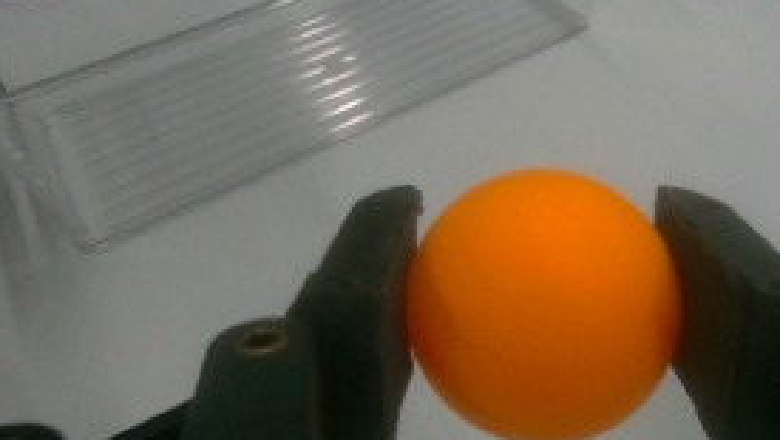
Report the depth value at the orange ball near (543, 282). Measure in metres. Around 0.08 m.
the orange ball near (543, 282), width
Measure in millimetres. About 36 mm, judging by the image.
